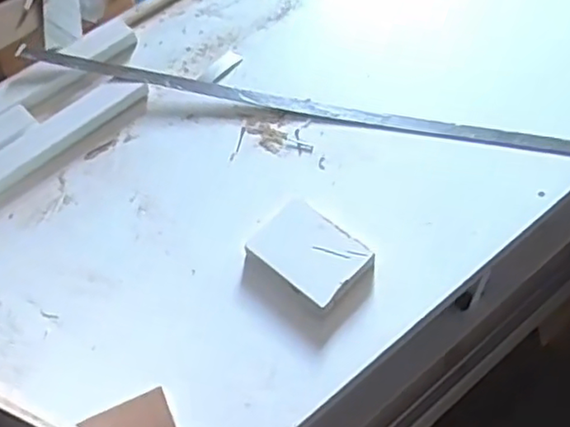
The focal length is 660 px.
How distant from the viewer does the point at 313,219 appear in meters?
0.691

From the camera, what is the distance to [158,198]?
75.7cm

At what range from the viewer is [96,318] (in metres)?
0.676

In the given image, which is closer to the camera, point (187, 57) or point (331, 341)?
point (331, 341)

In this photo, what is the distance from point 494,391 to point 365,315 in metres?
0.828

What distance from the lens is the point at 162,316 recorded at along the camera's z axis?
674 millimetres

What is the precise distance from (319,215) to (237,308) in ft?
0.425

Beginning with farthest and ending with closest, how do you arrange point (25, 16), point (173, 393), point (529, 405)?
point (25, 16) → point (529, 405) → point (173, 393)

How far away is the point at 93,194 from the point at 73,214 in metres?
0.033

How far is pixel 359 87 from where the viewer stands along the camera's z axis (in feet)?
2.728

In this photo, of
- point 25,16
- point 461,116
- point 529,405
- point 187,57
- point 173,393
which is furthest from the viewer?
point 25,16

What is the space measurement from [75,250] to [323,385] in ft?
1.028

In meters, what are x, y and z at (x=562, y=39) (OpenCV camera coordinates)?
(0.368, -0.231, 0.871)

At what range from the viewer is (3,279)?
70.9cm

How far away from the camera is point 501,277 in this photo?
876mm

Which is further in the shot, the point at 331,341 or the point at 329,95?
the point at 329,95

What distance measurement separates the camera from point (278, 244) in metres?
0.684

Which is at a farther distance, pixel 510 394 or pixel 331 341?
pixel 510 394

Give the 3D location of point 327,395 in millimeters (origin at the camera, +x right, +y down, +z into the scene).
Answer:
(40, 169, 609)

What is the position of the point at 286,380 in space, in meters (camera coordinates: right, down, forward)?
(0.002, 0.158, 0.622)

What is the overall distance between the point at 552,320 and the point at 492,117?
75.6 cm

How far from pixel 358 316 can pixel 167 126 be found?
344 mm

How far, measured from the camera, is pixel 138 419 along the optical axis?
59.5 centimetres
